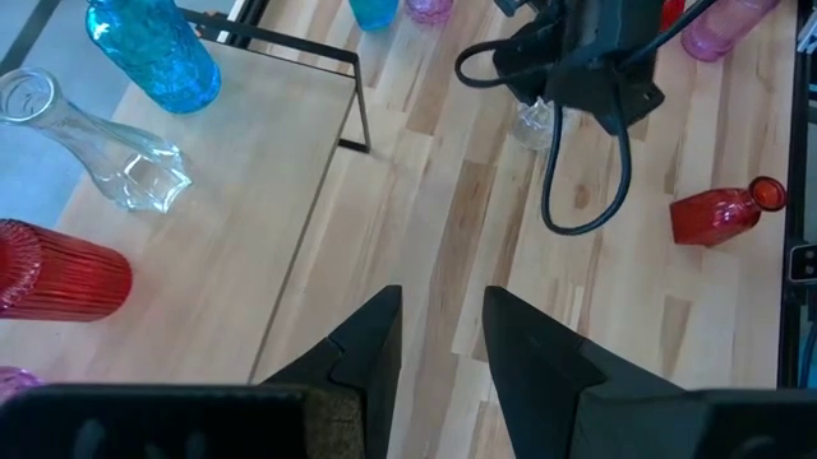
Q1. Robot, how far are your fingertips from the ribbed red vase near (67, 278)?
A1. 278 mm

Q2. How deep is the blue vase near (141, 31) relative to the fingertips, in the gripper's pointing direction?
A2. 217 mm

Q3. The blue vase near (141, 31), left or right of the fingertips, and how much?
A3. left 198 mm

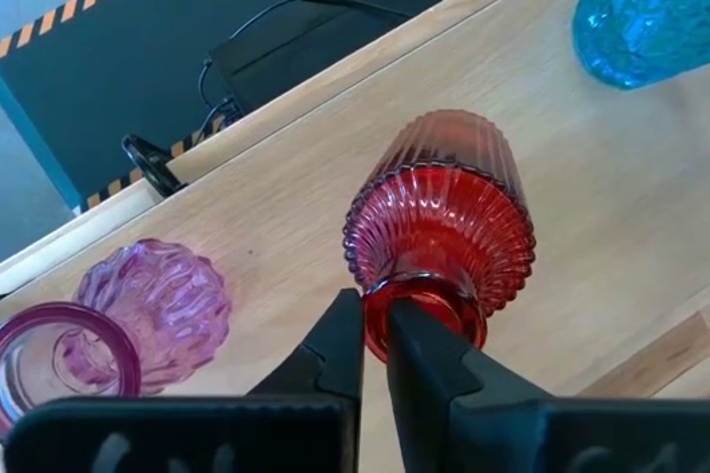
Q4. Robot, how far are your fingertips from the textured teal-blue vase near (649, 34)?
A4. 185 mm

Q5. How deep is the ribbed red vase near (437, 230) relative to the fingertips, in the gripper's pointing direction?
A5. 10 mm

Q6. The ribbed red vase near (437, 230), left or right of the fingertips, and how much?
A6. right 16 mm

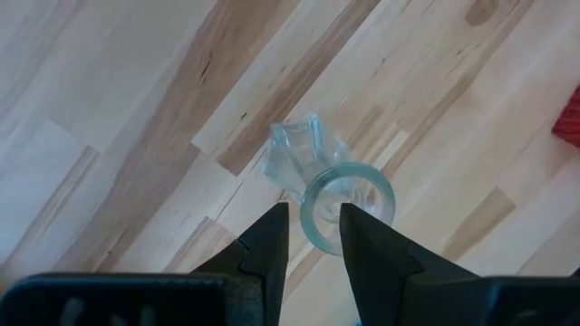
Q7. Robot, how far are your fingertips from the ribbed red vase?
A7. 264 mm

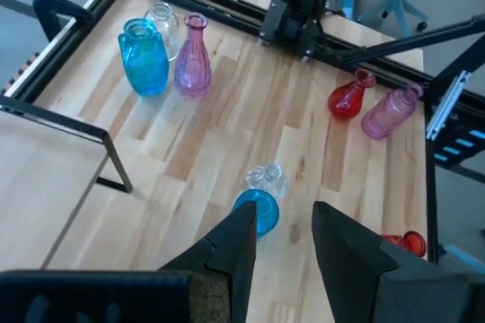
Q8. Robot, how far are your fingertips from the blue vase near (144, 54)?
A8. 426 mm

